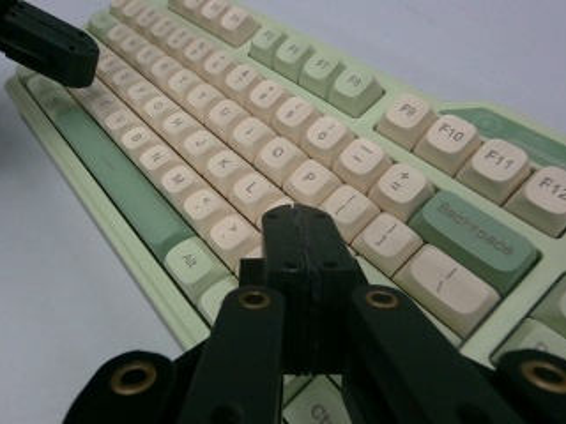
1. Quick one: depth of point [289, 249]? A rough figure will do.
about 0.08 m
2. Assess if point [115, 304] is at a larger distance from the camera than point [435, 249]. Write 1 for yes and 0 for no.
1
3. What is the depth value of point [52, 39]? A rough figure will do.
about 0.17 m
4. how much farther is point [232, 131] compared to point [476, 205]
A rough figure will do.
about 0.04 m
5. Depth of point [193, 338] from the viewer? A rough figure will do.
about 0.13 m
